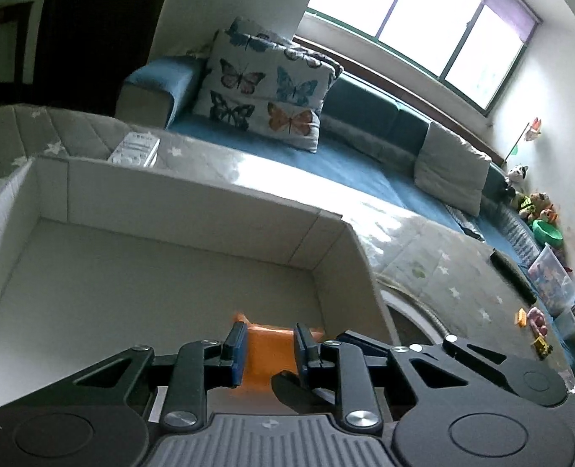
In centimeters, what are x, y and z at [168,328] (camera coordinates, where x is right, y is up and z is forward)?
(-8.7, -6.9, 21.0)

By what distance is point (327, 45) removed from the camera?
81.65 inches

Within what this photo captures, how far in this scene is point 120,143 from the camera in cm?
33.9

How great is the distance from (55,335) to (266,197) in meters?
0.20

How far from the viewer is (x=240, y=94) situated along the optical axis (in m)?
1.36

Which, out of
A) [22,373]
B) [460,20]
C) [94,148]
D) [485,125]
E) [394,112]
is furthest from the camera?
[485,125]

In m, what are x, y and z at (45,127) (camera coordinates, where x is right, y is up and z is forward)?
(-0.343, 0.161, 0.330)

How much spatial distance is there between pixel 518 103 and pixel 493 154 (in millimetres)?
643

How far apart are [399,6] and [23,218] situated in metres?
2.87

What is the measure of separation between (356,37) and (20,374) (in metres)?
2.62

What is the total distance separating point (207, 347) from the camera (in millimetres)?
96

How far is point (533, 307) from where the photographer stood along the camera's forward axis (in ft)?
1.75

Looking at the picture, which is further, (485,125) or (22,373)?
(485,125)

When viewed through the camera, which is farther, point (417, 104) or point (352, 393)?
point (417, 104)

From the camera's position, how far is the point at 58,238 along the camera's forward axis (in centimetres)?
21.5

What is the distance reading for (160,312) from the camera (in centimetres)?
21.7

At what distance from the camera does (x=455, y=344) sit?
159 mm

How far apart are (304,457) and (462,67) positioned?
3.22 metres

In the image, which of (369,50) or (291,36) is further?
(369,50)

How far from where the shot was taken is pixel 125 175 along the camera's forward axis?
218 millimetres

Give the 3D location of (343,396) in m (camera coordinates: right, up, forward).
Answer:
(0.014, -0.040, 0.068)

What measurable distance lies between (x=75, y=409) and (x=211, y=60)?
1.57 metres

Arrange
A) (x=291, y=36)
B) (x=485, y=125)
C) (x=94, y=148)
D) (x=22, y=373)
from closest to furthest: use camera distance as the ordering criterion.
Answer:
1. (x=22, y=373)
2. (x=94, y=148)
3. (x=291, y=36)
4. (x=485, y=125)
